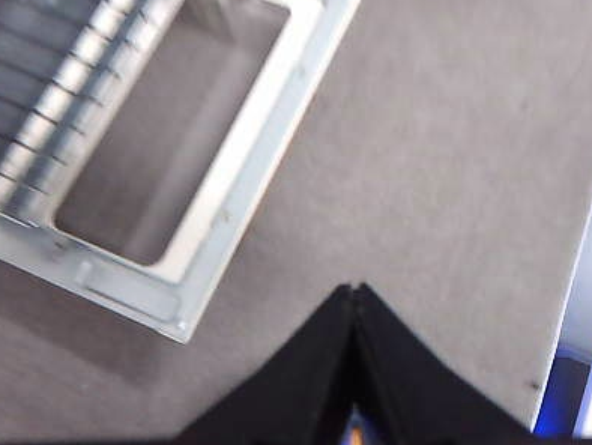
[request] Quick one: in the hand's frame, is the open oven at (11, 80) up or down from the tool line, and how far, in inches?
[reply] It's 1.3 in down.
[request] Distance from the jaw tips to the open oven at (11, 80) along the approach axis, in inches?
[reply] 13.3 in ahead.
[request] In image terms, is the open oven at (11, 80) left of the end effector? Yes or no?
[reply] yes
